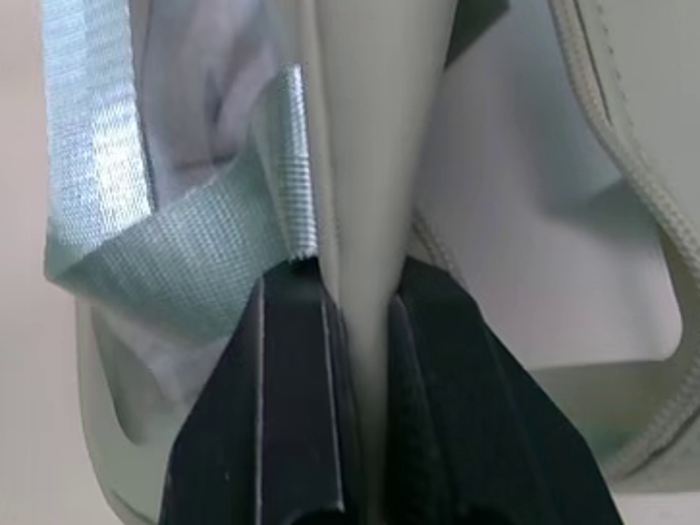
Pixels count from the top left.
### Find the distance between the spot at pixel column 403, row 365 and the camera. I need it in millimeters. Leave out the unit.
72

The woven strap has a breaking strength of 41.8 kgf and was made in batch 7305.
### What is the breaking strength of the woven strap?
The woven strap's breaking strength is 41.8 kgf.

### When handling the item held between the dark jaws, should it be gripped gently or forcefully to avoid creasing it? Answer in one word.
Gently

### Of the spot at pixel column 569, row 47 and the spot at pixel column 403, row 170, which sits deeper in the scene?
spot at pixel column 569, row 47

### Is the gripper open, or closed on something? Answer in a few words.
Closed on something

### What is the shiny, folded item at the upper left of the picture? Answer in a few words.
A pale blue-green woven strap

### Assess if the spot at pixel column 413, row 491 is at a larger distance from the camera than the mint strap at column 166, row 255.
Nope.

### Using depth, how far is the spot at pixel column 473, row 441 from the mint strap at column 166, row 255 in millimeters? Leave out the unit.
60

